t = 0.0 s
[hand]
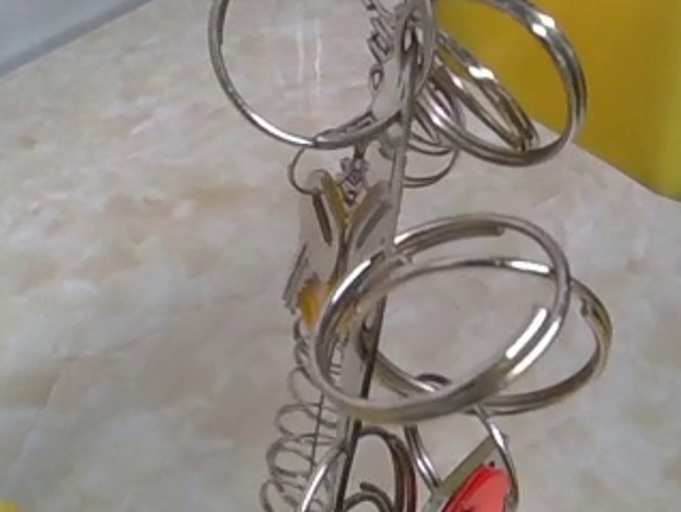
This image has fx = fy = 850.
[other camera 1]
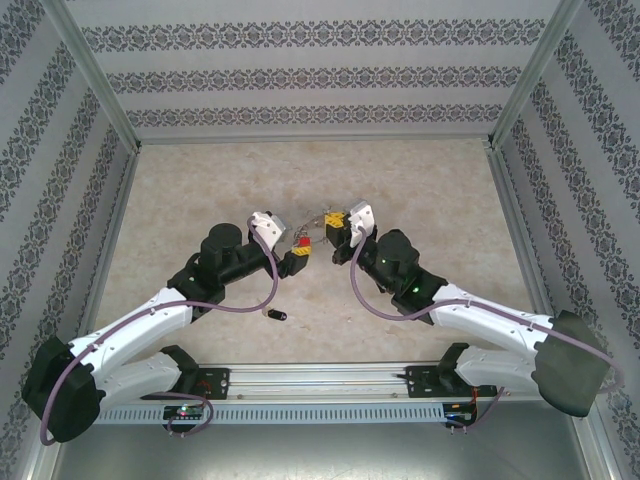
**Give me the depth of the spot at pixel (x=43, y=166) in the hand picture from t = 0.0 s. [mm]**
526 mm

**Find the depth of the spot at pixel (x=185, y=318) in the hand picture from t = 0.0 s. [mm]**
429 mm

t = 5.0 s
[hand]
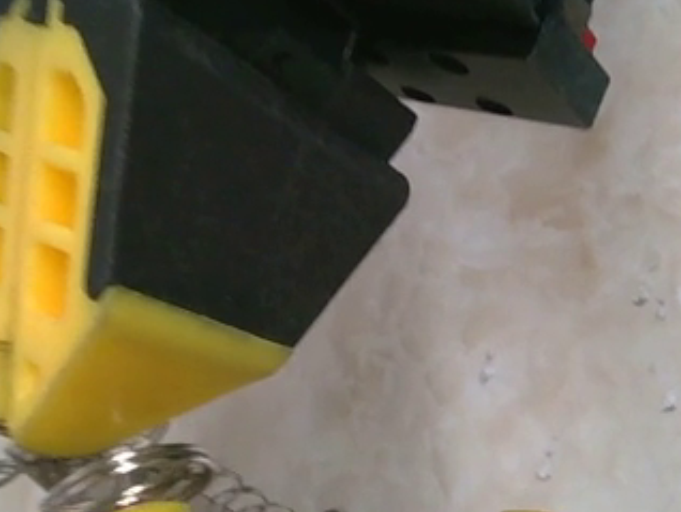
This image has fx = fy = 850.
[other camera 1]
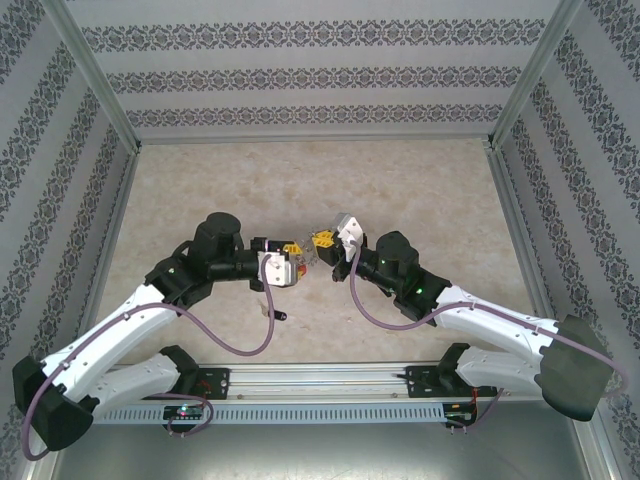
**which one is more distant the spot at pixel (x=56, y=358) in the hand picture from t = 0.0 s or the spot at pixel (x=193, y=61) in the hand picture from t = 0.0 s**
the spot at pixel (x=193, y=61) in the hand picture from t = 0.0 s

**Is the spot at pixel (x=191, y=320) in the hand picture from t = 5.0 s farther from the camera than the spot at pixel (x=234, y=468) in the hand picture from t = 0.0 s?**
no

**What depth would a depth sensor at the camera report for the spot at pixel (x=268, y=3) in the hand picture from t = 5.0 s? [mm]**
117 mm

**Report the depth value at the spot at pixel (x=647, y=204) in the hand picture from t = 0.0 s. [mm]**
497 mm

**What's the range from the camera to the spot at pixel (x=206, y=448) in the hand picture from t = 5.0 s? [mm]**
439 mm

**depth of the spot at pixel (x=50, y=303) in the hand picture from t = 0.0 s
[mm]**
438 mm

